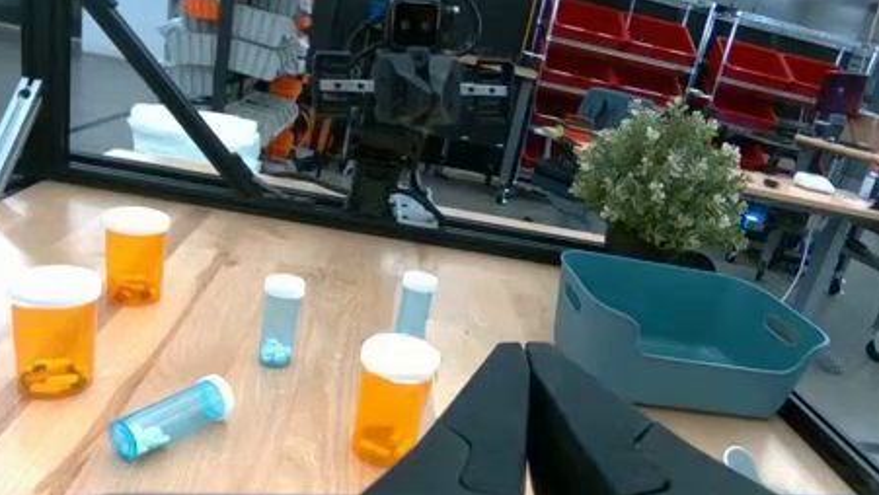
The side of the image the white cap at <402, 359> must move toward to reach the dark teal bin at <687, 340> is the right.
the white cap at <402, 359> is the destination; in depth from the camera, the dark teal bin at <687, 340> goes closer
